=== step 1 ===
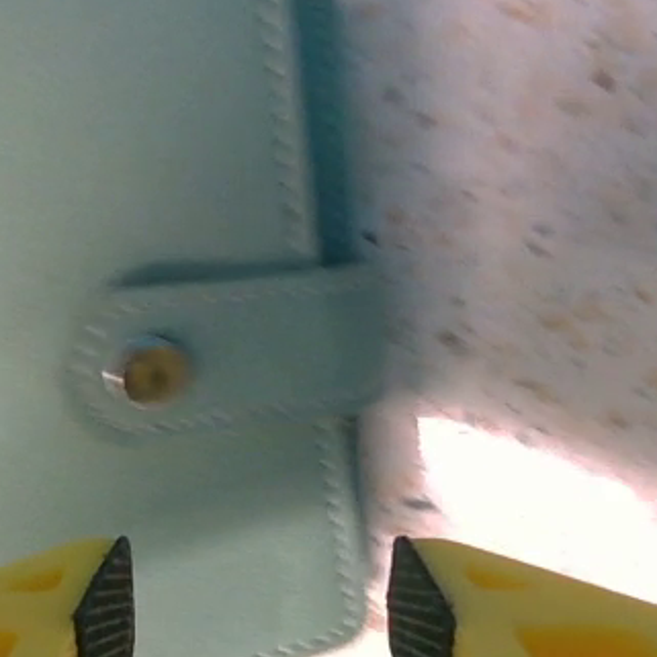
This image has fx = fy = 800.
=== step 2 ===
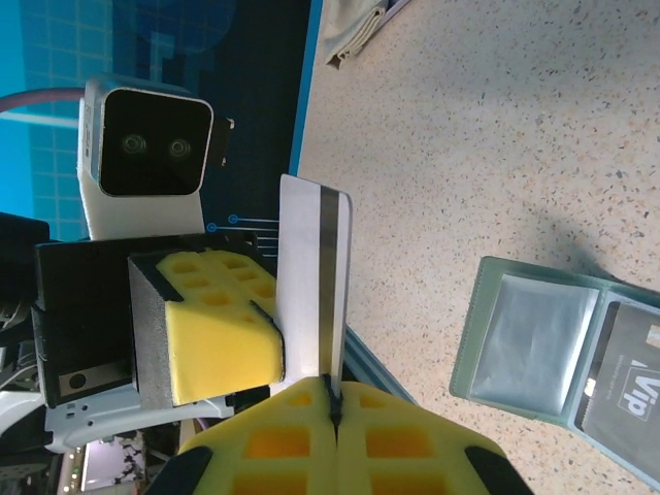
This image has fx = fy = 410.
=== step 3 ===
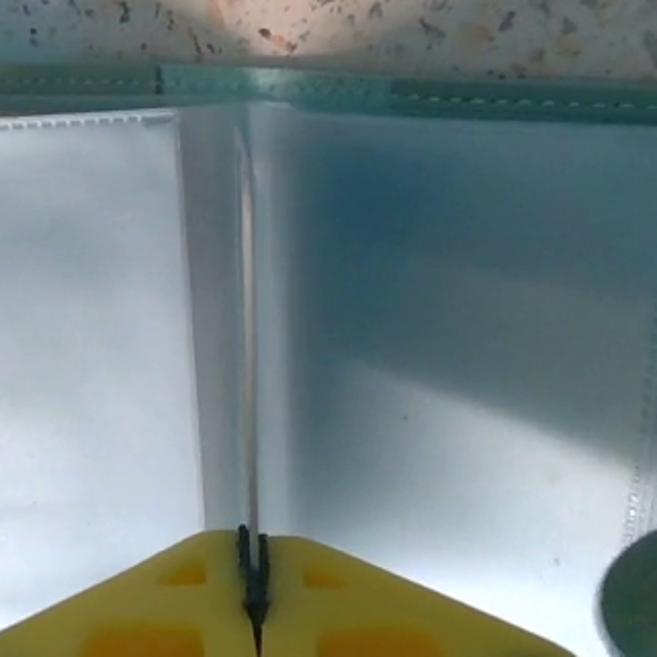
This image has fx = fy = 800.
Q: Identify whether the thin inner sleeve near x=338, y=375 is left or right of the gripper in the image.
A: right
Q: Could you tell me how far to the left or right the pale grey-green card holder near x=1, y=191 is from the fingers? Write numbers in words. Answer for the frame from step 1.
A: left three centimetres
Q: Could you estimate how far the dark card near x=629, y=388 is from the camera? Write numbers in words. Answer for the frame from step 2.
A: twenty-three centimetres
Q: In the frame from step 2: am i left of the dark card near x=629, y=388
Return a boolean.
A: true
